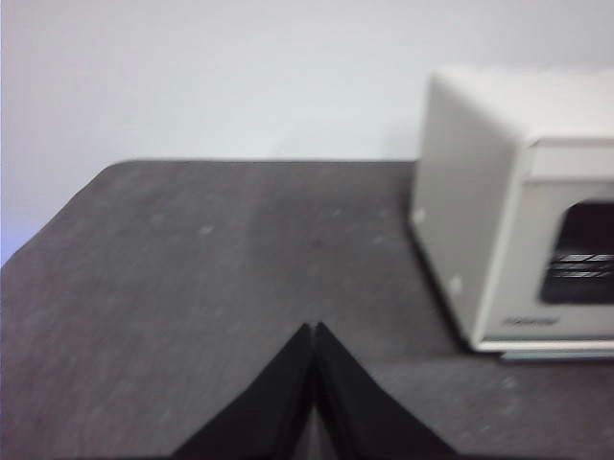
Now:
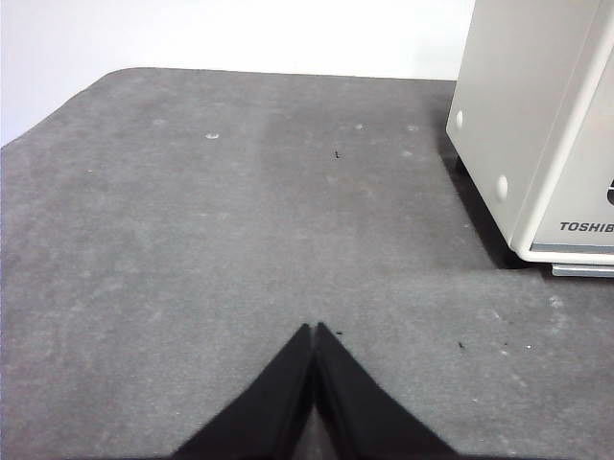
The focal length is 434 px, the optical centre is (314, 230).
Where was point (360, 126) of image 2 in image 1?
[337, 212]
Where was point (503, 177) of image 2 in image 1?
[457, 277]
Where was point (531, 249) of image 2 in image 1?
[482, 341]
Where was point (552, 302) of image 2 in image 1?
[505, 384]
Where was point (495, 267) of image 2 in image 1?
[457, 352]
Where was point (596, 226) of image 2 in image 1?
[533, 321]
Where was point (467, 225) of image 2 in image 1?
[433, 311]
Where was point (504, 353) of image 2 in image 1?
[465, 434]
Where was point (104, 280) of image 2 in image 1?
[118, 383]
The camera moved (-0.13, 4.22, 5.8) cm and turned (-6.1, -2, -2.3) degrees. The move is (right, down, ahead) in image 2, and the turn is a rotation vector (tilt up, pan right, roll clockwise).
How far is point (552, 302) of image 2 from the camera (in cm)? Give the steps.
Match in image 1: (505, 384)
Lens distortion: small
With the camera's turn undone = (505, 384) rotated by (6.1, 2, 2.3) degrees = (511, 343)
Shift in x = 511 - 552 = -41 px
Pixels from centre = 511 - 314 = 197 px
Depth = (focal length * move right - pixels from centre * move ahead) / shift = (434 * (-0.13) - 197 * 5.8) / (-41) = (-56.42 - 1142.6) / (-41) = -1199.02 / (-41) = 29.2 cm
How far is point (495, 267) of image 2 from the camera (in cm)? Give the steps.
Match in image 1: (457, 352)
Lens distortion: small
With the camera's turn undone = (457, 352) rotated by (6.1, 2, 2.3) degrees = (466, 310)
Shift in y = 310 - 267 = 43 px
Pixels from centre = 310 - 230 = 80 px
Depth = (focal length * move down - pixels from centre * move ahead) / shift = (434 * 4.22 - 80 * 5.8) / 43 = (1831.48 - 464) / 43 = 1367.48 / 43 = 31.8 cm
